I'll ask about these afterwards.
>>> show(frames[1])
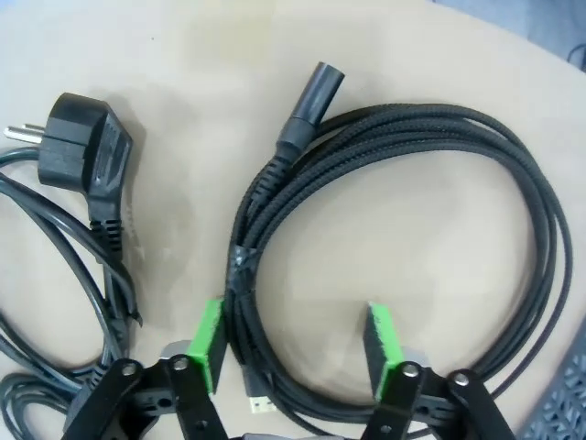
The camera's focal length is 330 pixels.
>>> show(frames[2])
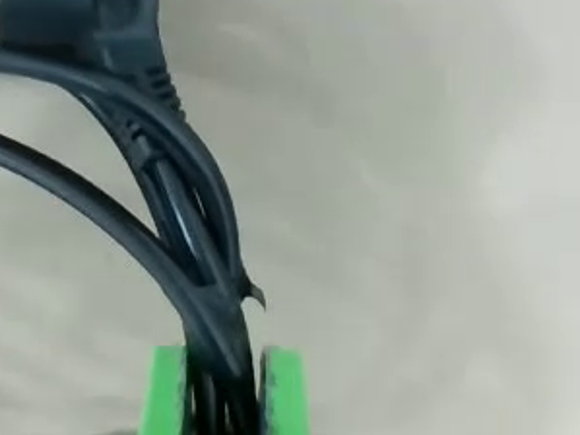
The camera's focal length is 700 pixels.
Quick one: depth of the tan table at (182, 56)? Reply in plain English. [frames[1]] Around 0.110 m.
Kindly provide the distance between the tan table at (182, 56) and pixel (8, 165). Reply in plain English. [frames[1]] approx 0.107 m
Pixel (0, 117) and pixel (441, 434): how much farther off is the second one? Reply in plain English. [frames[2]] By about 0.034 m.
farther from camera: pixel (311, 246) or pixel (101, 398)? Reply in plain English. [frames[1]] Pixel (311, 246) sits farther back.
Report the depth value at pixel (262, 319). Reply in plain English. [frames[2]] 0.207 m, roughly.
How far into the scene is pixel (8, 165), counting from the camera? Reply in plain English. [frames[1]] The depth is 0.121 m.
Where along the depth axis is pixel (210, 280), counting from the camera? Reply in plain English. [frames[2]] It's 0.137 m away.
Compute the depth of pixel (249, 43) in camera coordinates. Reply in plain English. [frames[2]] 0.180 m.
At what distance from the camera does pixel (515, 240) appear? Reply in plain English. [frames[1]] 0.133 m or so.
